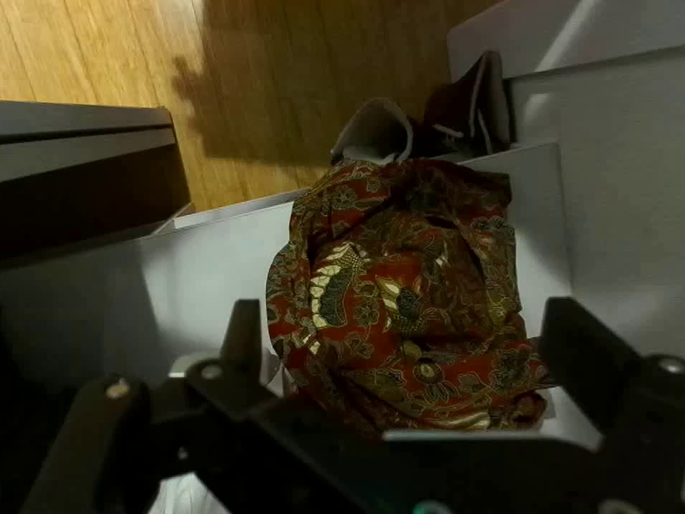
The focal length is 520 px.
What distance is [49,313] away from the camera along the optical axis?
0.849 meters

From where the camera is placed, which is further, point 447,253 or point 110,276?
point 110,276

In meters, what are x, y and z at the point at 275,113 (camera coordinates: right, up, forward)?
(-0.155, 0.328, 1.191)

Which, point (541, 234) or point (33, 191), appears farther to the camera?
point (33, 191)

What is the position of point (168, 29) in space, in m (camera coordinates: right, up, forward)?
(-0.380, 0.498, 1.123)

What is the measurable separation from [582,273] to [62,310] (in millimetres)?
841

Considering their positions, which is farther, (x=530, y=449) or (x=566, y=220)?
(x=566, y=220)

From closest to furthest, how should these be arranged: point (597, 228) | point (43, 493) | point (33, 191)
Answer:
point (43, 493), point (597, 228), point (33, 191)

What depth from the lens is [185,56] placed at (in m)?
1.142

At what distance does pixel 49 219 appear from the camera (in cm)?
115.2

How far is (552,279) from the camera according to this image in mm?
893

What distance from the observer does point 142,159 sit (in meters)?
1.143

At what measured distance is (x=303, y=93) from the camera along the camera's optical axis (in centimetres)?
118.3

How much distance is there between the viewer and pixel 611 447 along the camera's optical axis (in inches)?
3.52

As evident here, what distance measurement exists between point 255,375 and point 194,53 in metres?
1.169

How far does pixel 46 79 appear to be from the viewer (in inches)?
44.50

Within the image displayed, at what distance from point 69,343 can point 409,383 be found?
626 mm

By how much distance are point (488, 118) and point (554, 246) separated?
0.253 metres

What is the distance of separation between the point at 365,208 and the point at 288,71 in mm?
514

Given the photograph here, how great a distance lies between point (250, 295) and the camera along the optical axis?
863 millimetres

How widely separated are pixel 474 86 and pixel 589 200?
29.5 cm

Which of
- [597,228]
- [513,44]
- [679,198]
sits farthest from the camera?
[513,44]

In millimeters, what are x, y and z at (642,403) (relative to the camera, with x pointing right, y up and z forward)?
(55, -27, 102)
